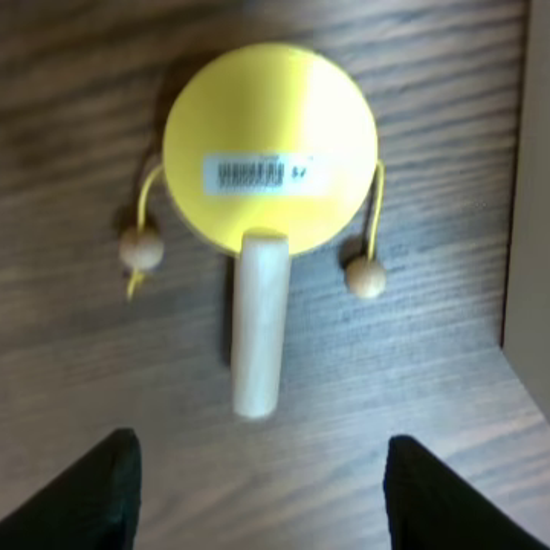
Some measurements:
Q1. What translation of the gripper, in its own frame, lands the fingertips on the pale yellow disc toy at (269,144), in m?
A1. Approximately 0.001 m to the right, 0.049 m up and 0.044 m forward.

